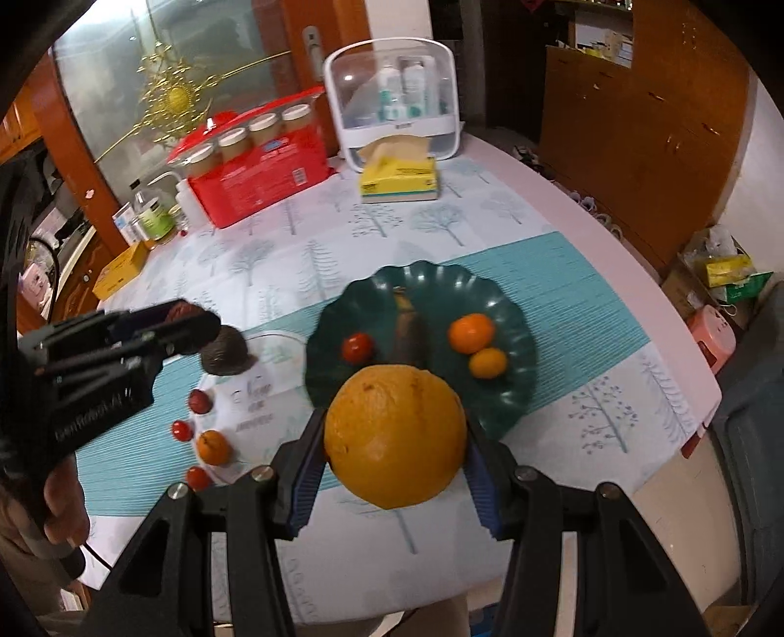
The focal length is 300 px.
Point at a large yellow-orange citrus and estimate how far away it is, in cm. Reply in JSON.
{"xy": [396, 434], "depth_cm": 8.3}
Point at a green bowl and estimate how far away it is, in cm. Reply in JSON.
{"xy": [445, 293], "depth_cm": 34.5}
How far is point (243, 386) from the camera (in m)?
0.326
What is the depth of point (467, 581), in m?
0.189
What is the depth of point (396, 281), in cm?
35.5
